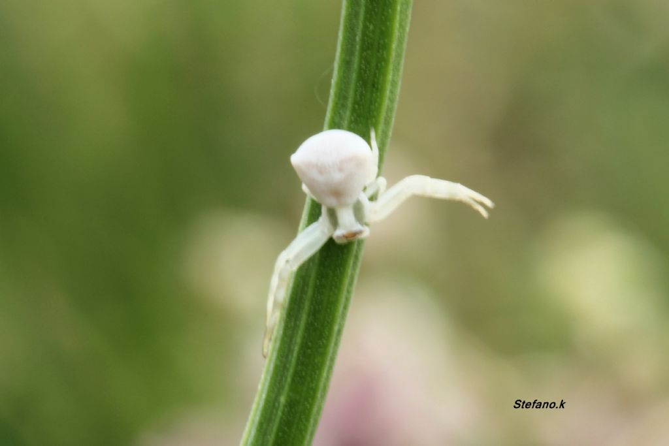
Query: What distance separates the white crab spider at (346, 202) from the camera?
Result: around 7.3 centimetres
